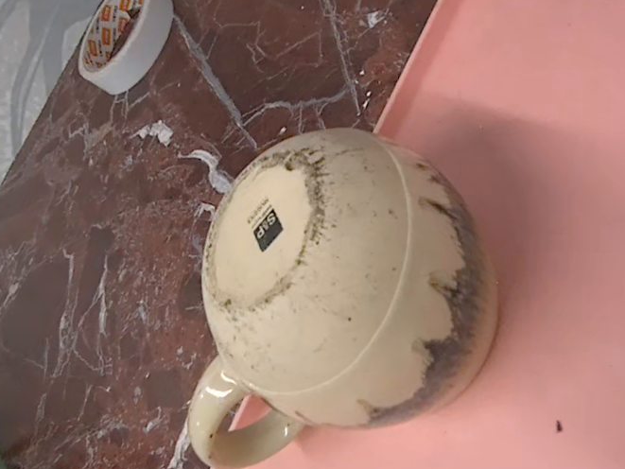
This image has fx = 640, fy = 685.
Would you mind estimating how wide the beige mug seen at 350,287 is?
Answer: Around 9.4 cm.
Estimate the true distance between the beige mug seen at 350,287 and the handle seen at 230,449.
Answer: Around 10.6 cm.
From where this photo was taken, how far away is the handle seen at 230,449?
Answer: Around 25.7 cm.
